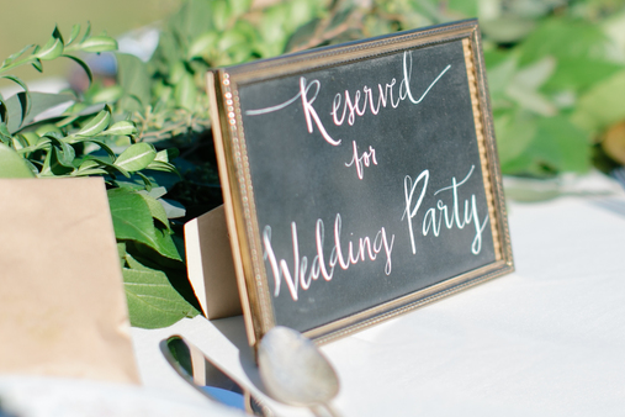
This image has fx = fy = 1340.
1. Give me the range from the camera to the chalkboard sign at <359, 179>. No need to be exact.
About 26 in.
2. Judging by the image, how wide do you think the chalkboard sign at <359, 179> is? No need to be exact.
About 7 in.
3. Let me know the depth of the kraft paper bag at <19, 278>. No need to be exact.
About 23 in.
